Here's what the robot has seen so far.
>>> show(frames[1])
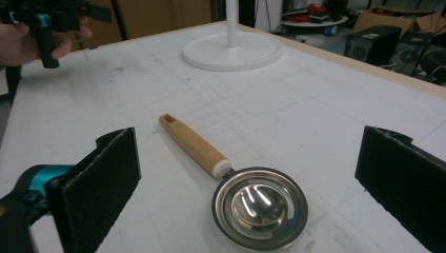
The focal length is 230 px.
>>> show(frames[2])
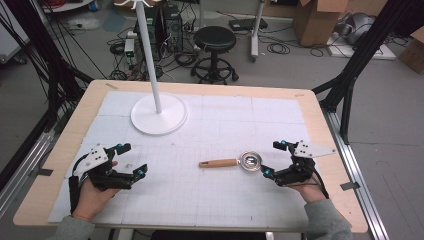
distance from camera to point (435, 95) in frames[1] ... 30.6 centimeters
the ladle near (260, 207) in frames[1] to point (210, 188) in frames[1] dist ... 5.1 centimeters
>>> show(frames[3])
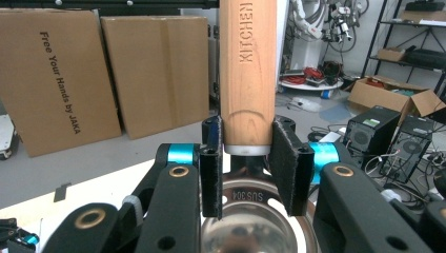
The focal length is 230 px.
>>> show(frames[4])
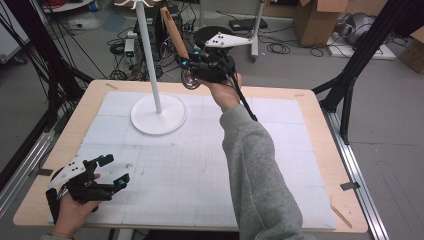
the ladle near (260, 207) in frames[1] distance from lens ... 17.1 centimeters
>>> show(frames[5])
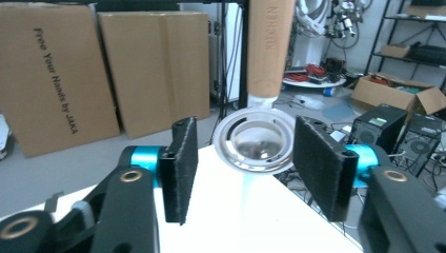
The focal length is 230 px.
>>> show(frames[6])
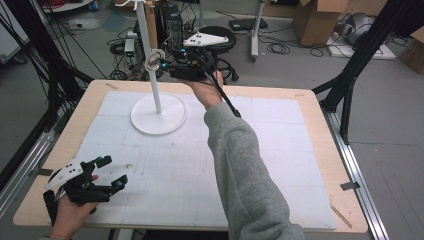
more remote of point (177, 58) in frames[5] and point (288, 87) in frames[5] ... point (288, 87) in frames[5]
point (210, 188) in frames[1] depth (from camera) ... 20.3 centimeters
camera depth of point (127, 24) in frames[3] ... 151.4 centimeters
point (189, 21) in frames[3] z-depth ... 172.9 centimeters
